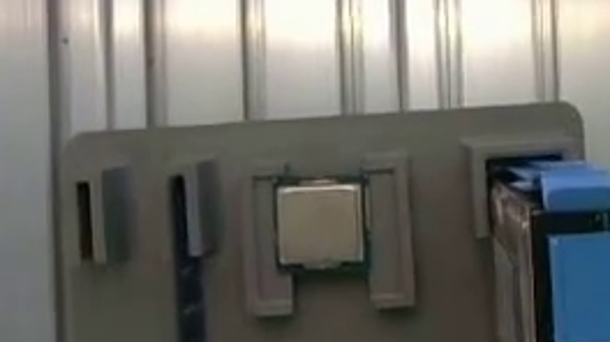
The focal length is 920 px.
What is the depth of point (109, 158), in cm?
36.3
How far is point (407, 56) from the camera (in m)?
0.37
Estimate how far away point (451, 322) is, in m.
0.36
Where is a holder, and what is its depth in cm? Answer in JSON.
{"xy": [444, 160], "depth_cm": 36.4}
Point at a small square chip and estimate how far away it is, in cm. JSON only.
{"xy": [317, 222], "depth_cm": 35.1}
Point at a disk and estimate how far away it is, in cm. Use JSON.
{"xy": [588, 276], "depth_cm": 21.3}
